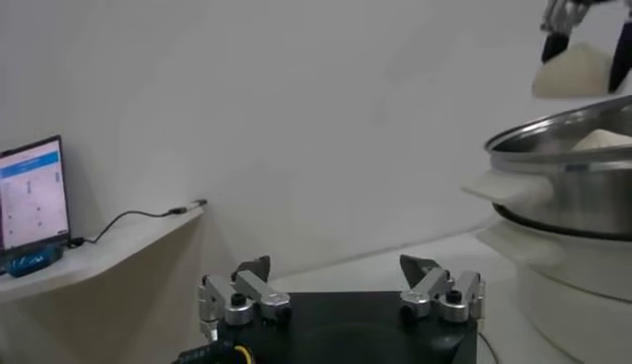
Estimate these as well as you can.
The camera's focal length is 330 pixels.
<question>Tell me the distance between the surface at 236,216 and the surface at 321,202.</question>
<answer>0.197 m</answer>
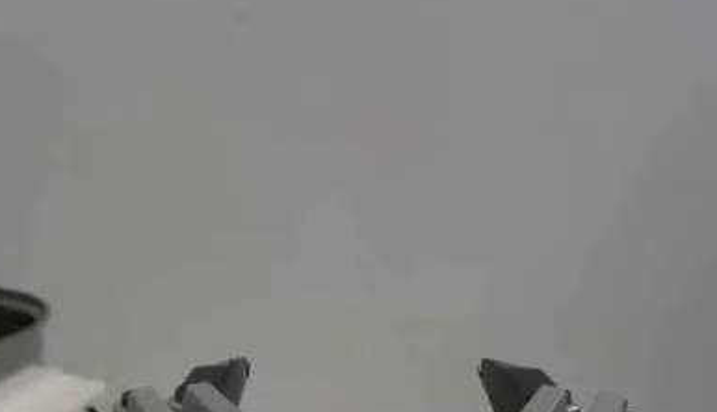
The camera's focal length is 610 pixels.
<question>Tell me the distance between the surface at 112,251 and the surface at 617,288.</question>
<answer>0.490 m</answer>
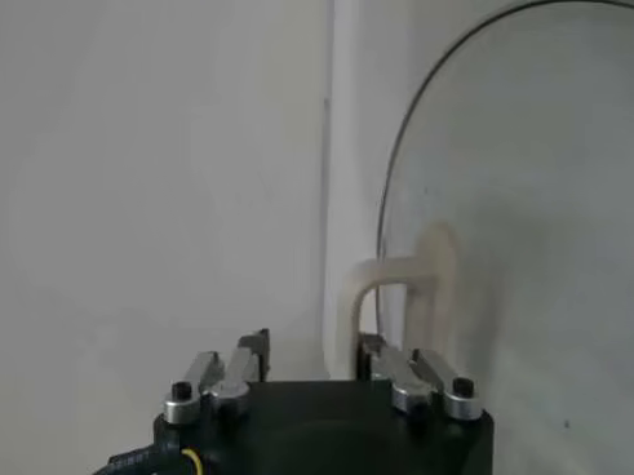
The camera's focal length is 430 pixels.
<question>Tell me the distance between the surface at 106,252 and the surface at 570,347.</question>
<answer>0.477 m</answer>
